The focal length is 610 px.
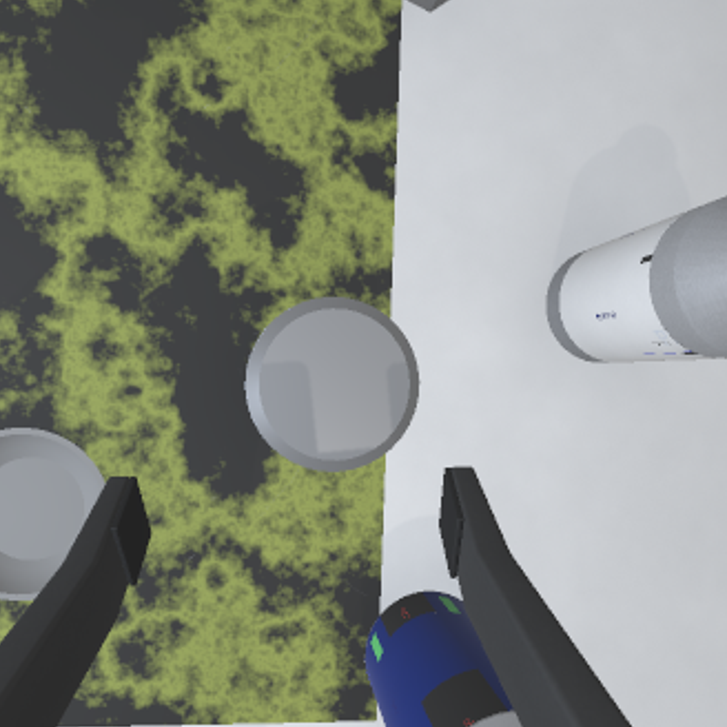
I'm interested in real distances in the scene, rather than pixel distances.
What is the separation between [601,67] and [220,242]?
226mm

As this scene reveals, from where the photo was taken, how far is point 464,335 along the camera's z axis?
1.069 feet

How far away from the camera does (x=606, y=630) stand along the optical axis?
33.6 cm

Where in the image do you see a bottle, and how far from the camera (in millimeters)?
(725, 280), 221 millimeters

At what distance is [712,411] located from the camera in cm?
34.9

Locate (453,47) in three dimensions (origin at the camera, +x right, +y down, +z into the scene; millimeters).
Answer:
(46, -165, 328)

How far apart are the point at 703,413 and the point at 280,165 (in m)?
0.266

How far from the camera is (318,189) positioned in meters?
0.314

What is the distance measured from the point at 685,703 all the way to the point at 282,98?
1.289 ft

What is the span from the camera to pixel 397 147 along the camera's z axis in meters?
0.322

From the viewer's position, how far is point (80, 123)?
295 mm

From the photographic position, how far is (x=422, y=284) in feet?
1.058

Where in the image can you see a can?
(331, 384)

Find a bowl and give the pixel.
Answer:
(12, 510)

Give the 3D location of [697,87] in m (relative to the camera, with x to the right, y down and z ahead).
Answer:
(0.181, -0.151, 0.350)

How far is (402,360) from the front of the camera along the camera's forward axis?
18.2cm
